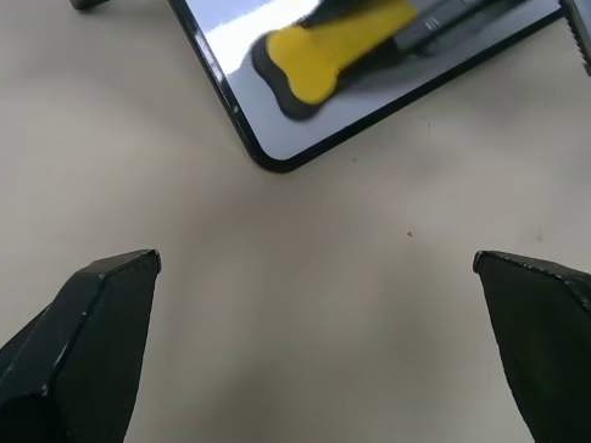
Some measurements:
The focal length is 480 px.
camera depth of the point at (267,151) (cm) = 18
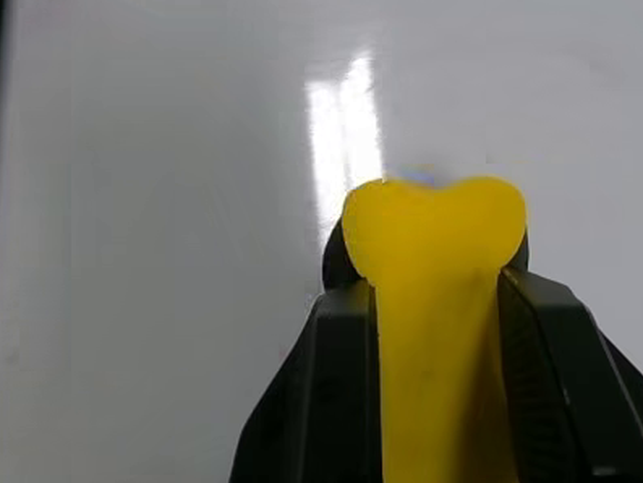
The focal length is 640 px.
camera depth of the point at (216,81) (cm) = 13
